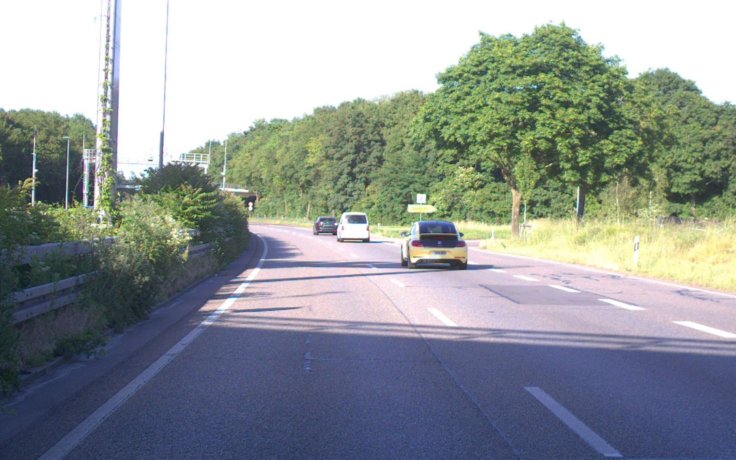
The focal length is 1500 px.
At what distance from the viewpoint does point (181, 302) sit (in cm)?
2509

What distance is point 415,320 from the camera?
21501 mm

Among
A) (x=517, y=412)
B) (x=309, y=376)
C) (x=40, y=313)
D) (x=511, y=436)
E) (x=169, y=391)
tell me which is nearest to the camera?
(x=511, y=436)

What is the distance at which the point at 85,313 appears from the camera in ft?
55.5

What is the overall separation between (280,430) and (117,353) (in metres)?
6.08

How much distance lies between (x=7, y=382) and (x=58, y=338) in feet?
8.63

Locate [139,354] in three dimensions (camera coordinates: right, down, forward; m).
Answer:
(-2.44, 1.31, 16.01)

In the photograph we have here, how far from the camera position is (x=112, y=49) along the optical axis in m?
29.8

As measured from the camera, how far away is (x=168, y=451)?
9.59 meters

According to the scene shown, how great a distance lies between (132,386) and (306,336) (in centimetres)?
562

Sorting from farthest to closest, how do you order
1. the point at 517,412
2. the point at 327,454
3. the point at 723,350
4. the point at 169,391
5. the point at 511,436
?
1. the point at 723,350
2. the point at 169,391
3. the point at 517,412
4. the point at 511,436
5. the point at 327,454

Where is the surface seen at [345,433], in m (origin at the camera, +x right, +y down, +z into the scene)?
(-0.16, 1.41, 10.50)

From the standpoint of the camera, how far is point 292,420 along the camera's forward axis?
11119 millimetres

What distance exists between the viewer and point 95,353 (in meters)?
16.1

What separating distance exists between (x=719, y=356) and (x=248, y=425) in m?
7.83

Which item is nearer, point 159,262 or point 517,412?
point 517,412

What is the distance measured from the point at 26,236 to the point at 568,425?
231 inches

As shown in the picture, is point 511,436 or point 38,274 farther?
point 38,274

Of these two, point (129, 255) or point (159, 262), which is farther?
point (159, 262)

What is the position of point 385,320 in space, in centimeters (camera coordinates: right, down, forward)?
(25, 129, 2143)

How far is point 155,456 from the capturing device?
934 cm

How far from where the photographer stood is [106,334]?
15.8 metres

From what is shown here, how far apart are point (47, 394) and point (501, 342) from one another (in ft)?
23.5
